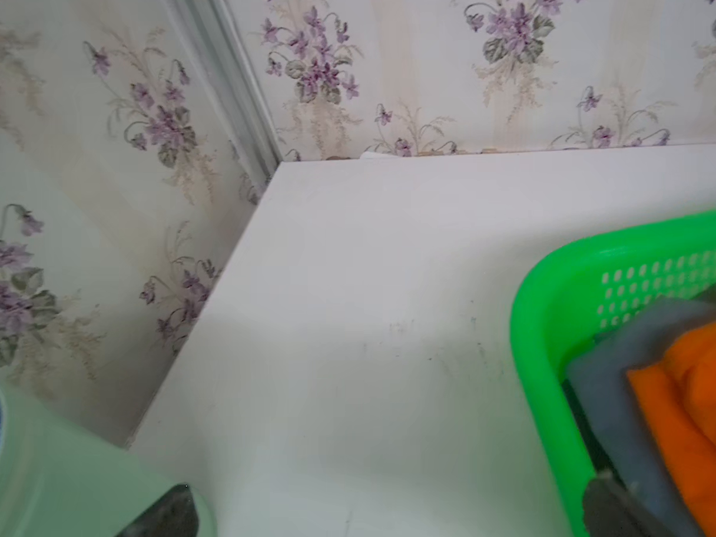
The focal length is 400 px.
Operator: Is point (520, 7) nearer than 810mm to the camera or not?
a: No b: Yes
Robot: b
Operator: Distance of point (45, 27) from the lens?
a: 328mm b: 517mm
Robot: a
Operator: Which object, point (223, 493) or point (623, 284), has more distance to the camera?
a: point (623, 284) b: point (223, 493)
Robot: b
